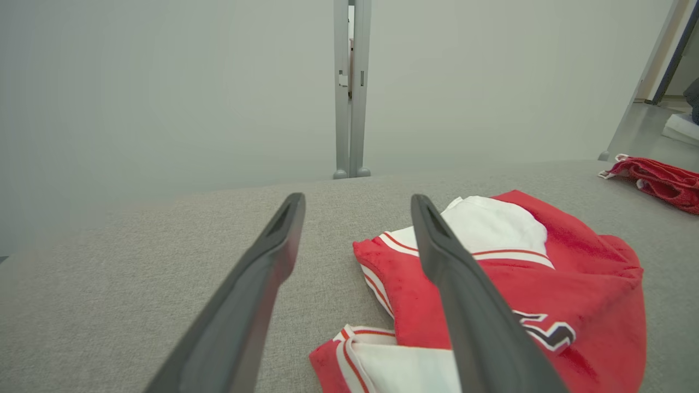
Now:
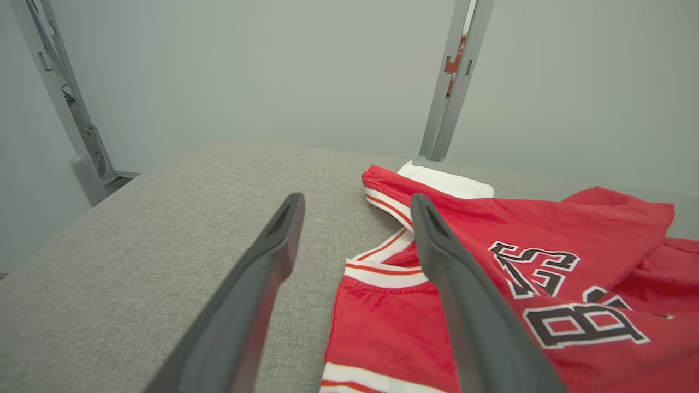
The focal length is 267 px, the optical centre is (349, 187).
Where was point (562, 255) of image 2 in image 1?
hidden
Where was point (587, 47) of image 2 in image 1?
[461, 44]
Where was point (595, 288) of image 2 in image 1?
hidden
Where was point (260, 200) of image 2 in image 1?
[133, 279]
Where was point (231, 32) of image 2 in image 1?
[97, 77]
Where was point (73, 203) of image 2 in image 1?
out of view
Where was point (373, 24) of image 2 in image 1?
[256, 48]
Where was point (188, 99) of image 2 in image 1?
[62, 159]
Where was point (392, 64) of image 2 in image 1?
[286, 85]
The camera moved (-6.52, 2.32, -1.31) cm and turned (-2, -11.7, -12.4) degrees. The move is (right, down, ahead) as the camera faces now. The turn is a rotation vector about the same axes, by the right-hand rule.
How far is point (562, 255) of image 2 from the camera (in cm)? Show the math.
Match in image 1: hidden, so can't triangulate
Depth ~ 22.3 cm
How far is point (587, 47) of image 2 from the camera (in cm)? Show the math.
Match in image 1: (461, 44)
Lens distortion: too large to triangulate
Depth ~ 57.6 cm
